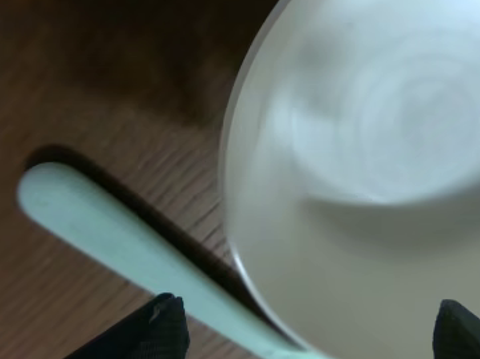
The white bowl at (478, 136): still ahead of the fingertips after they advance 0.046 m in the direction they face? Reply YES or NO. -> YES
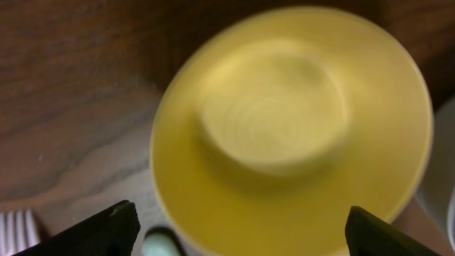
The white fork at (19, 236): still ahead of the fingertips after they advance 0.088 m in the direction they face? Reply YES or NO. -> NO
